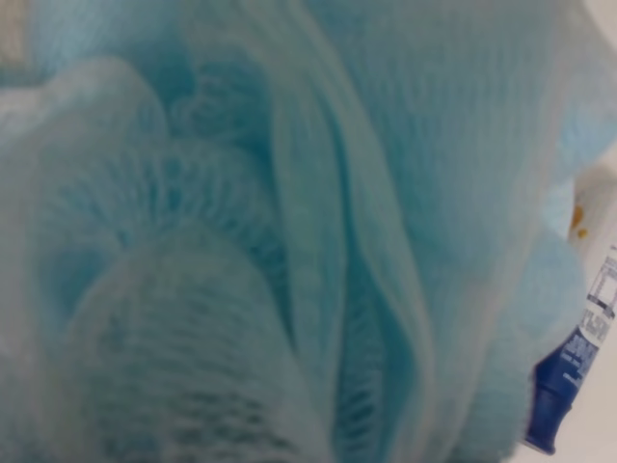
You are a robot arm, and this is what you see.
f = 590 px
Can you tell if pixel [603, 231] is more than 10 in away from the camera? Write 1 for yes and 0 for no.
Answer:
1
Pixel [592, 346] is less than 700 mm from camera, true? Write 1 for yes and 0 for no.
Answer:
1
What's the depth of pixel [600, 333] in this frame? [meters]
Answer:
0.359 m
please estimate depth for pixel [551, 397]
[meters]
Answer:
0.349 m
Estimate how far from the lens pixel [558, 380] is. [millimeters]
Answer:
350 mm
